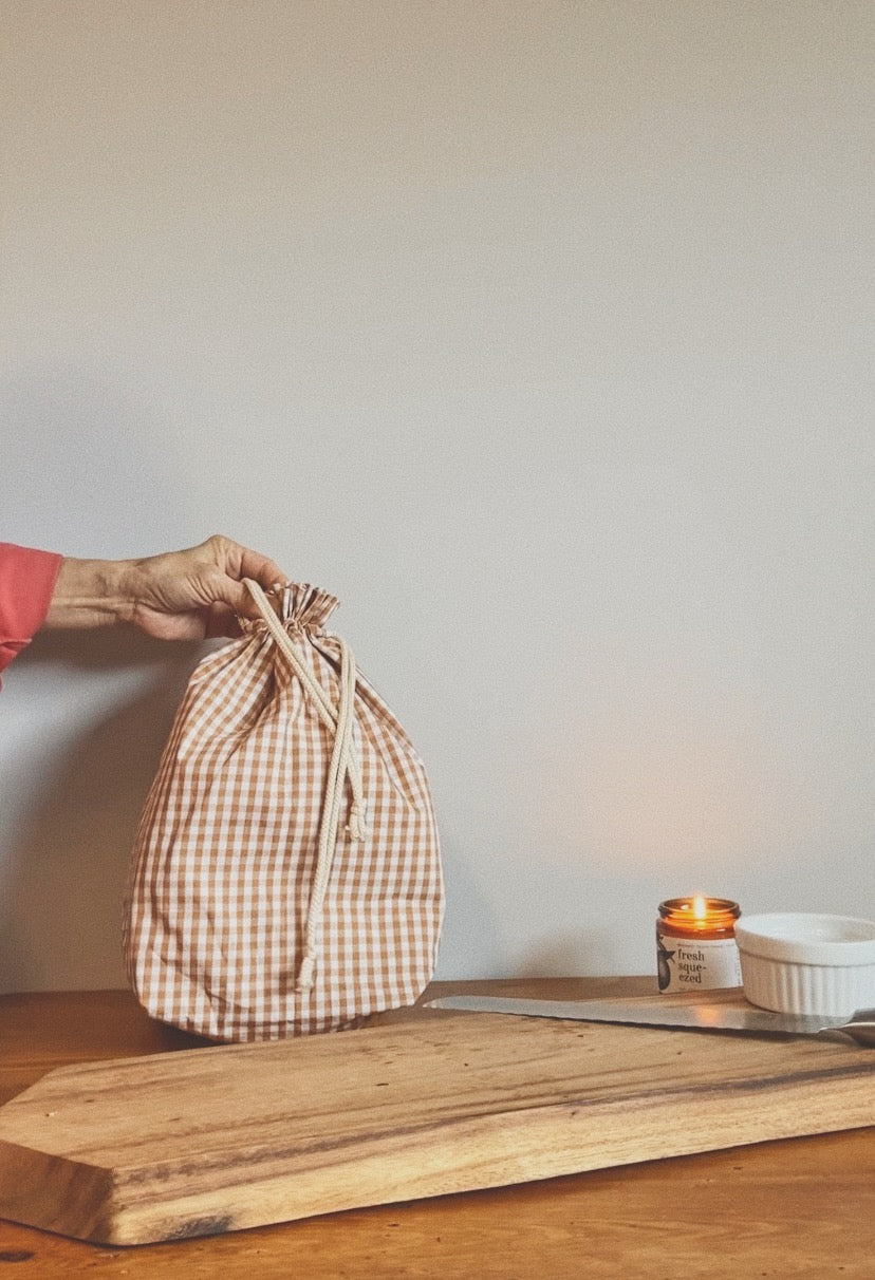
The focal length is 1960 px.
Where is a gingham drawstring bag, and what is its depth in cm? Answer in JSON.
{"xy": [282, 843], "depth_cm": 141.6}
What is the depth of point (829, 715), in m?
1.66
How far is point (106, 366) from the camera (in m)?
1.61
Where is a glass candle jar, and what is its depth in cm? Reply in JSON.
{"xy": [697, 943], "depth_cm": 150.5}
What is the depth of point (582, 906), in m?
1.65
